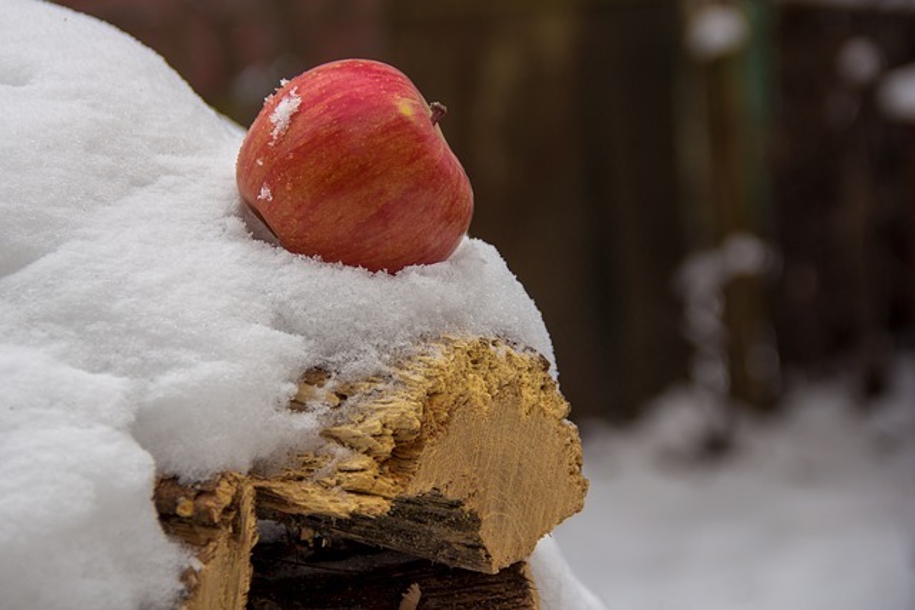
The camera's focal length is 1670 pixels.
(1) teleop here, will the red apple near (356, 169) fit between the pads at 0.2 metres open?
Solution: yes
(2) Report the depth value at the snow covered log near (441, 459). Reply in plain English.
Solution: Depth: 0.530 metres.
